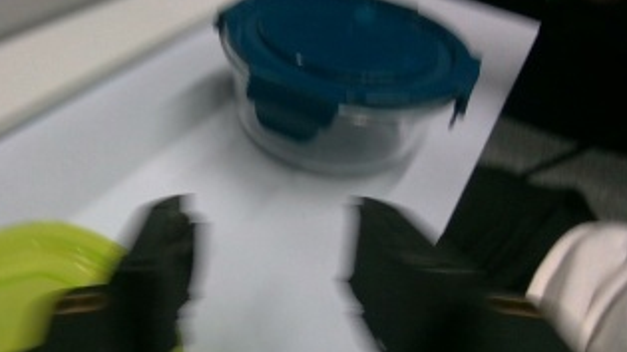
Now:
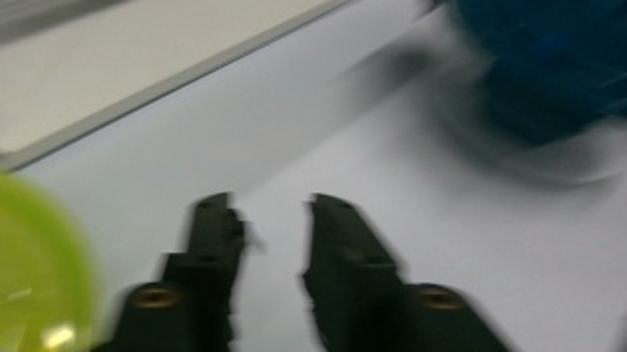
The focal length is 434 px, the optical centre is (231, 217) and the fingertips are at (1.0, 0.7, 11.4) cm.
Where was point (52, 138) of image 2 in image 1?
out of view
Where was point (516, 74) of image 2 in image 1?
[268, 84]
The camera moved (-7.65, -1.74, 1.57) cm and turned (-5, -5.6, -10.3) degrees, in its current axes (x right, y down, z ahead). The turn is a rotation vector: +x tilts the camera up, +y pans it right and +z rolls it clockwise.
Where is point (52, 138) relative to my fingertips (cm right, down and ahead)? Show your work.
Same point in image 1: out of view, so can't triangulate
Depth by eye: about 22.0 cm
Right of the camera = (x - centre x) * depth / focal length = (52 - 231) * 22.0 / 434 = -9.1 cm
Down from the camera = (y - centre y) * depth / focal length = (138 - 217) * 22.0 / 434 = -4.0 cm
Offset = (right, down, depth) - fingertips = (-9.1, -4.0, 22.0) - (1.0, 0.7, 11.4) = (-10.1, -4.7, 10.6) cm
Between the fingers? no
